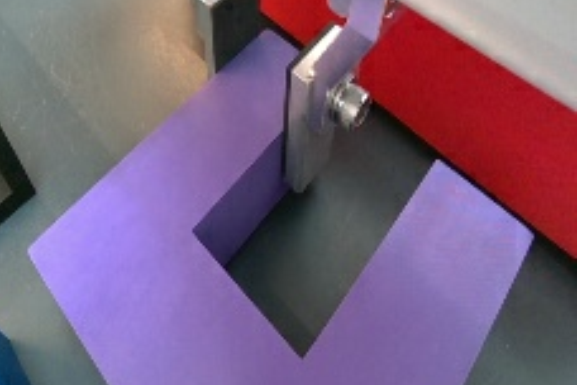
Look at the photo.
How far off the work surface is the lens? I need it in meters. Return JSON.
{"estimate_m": 0.125}
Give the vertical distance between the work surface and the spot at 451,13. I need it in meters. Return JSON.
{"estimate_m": 0.084}
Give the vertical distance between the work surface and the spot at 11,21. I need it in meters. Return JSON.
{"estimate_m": 0.000}
